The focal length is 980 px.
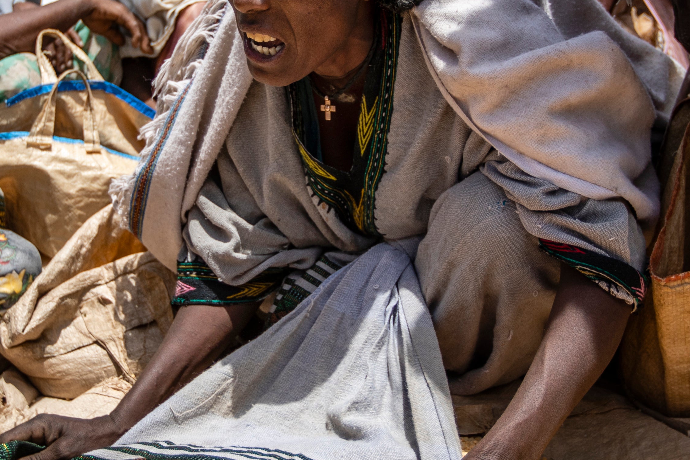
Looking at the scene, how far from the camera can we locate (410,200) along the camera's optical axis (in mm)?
2724

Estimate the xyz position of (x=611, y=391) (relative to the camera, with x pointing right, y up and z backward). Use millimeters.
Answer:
(737, -448, -2912)

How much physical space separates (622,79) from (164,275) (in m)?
1.48

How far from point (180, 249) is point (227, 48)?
618mm

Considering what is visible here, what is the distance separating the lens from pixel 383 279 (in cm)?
264

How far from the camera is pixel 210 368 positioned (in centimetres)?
256

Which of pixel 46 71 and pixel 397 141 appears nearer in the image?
pixel 397 141

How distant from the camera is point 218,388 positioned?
2.52 metres

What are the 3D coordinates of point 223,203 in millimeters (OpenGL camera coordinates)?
(-367, 81, -2909)

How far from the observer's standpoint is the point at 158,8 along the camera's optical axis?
395 centimetres

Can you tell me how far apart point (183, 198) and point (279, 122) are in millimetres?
377

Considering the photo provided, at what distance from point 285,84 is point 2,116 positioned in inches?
49.3

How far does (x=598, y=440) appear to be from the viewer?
2.68 meters

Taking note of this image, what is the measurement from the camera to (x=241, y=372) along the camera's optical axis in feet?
8.40

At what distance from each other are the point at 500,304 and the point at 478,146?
412mm

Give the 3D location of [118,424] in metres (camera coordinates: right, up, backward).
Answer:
(-0.57, -0.49, -2.43)

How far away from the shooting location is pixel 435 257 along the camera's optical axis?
263cm

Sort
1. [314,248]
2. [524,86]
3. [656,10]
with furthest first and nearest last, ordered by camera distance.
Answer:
[656,10] → [314,248] → [524,86]

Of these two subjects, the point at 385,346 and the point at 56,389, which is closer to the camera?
the point at 385,346

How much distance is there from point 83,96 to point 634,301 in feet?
6.21

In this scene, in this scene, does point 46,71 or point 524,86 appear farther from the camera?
point 46,71

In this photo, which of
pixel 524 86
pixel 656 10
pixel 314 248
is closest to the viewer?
pixel 524 86

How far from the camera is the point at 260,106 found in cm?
286
